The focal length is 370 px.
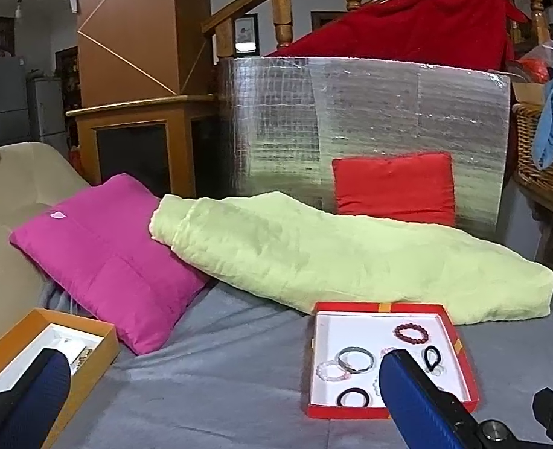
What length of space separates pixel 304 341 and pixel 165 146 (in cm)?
76.2

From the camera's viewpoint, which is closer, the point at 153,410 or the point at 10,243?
the point at 153,410

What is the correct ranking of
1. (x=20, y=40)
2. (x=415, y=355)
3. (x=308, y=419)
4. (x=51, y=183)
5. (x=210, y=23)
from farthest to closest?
(x=20, y=40)
(x=210, y=23)
(x=51, y=183)
(x=415, y=355)
(x=308, y=419)

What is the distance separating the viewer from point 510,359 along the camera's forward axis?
0.569 m

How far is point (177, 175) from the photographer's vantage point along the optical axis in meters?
1.133

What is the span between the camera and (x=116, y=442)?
41.8 centimetres

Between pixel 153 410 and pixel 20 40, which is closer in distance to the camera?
pixel 153 410

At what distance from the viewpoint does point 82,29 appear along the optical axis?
1013mm

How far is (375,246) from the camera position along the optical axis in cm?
85.1

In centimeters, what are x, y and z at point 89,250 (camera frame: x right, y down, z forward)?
(-36.6, 4.9, 66.0)

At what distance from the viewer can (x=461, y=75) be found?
1051 millimetres

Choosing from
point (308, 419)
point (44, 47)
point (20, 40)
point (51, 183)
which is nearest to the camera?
point (308, 419)

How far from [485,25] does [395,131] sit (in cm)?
53.2

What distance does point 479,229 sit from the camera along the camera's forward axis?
1.199m

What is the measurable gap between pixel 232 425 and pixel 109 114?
3.326ft

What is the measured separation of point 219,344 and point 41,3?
5.652 metres

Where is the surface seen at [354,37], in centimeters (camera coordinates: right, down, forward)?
(27.4, -61.7, 110.4)

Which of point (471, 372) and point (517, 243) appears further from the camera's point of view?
point (517, 243)

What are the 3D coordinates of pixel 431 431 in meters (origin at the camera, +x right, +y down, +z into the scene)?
(0.044, 0.053, 0.081)

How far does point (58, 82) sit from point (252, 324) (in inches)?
196.06

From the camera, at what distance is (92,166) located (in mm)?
1174

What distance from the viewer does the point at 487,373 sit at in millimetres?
542

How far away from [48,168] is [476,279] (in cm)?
121.1
